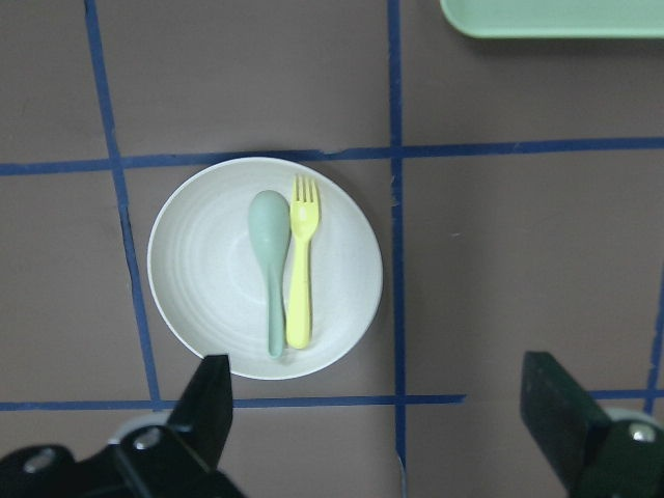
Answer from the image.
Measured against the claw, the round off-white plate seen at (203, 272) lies left.
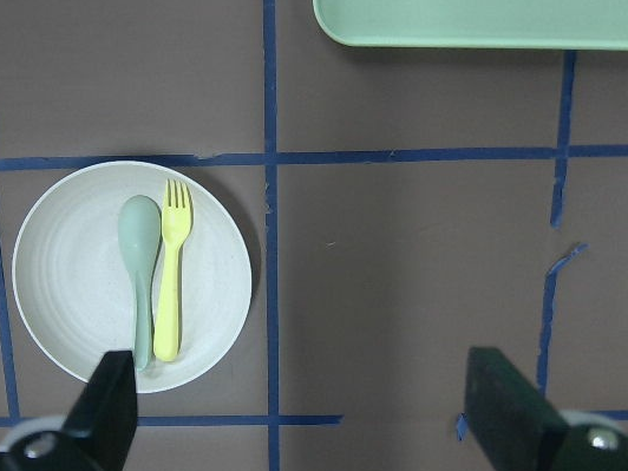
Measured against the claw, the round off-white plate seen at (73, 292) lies left.
